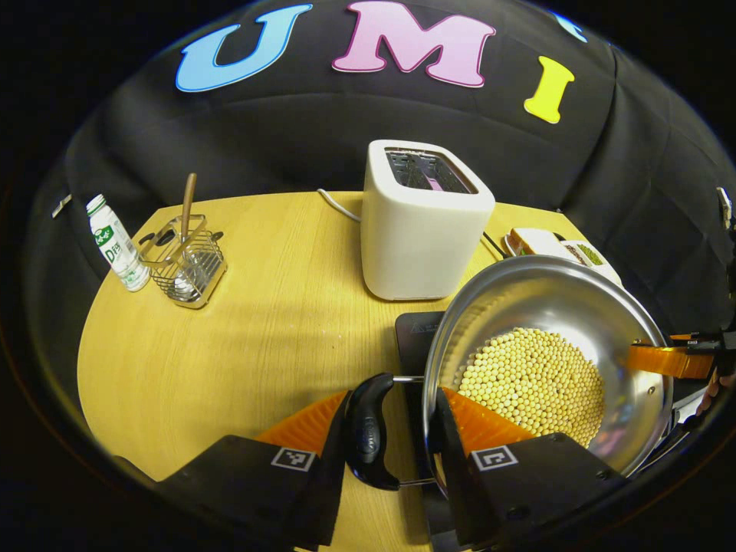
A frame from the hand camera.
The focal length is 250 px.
Of the pot at pixel <554, 307> and the spot at pixel <345, 439>, the lower depth value goes to the spot at pixel <345, 439>.
Straight-line distance, the spot at pixel <525, 113> to the pot at pixel <554, 307>: 24.6 inches.
Between the spot at pixel <525, 113> and the spot at pixel <491, 352>, the nearer to the camera turns out to be the spot at pixel <491, 352>.
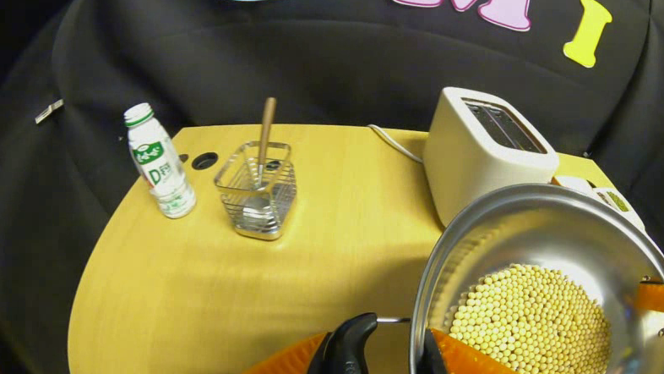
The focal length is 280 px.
Of the steel pot at pixel <537, 231> and the drink bottle at pixel <160, 164>, the lower depth value goes to the steel pot.
Straight-line distance, the steel pot at pixel <537, 231> to the drink bottle at pixel <160, 164>: 17.6 inches.
Between the wooden table at pixel <215, 299> and the spot at pixel <484, 328>, the nearer to the camera turns out to be the spot at pixel <484, 328>.
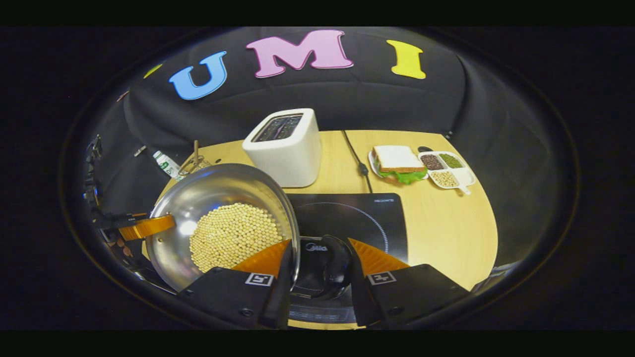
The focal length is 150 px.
Of the pot at pixel <214, 190> and the spot at pixel <241, 152>, the lower depth value goes to the pot at pixel <214, 190>.
Straight-line distance, the black induction cooktop at pixel <357, 217> to the white toaster at pixel <285, 147>: 6.8 inches.
Between the black induction cooktop at pixel <357, 217> and the sandwich plate at pixel <397, 163>, the nearer to the camera turns out to be the black induction cooktop.
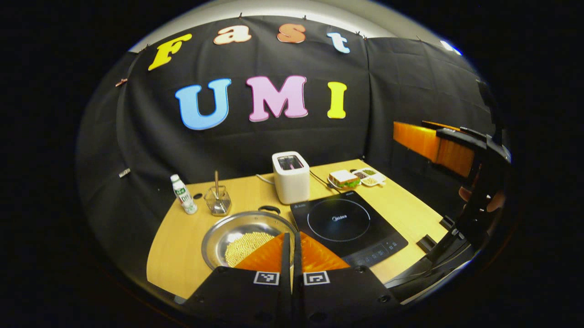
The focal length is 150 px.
Of the white toaster at pixel <290, 176> and the steel pot at pixel <219, 230>, the lower depth value goes to the steel pot.
Straight-line distance, the black induction cooktop at pixel <347, 225> to the white toaster at pixel <290, 176>: 10.4 inches.
Between the small bottle at pixel <183, 194> and the black induction cooktop at pixel <347, 225>, the nearer to the camera turns out to be the black induction cooktop.
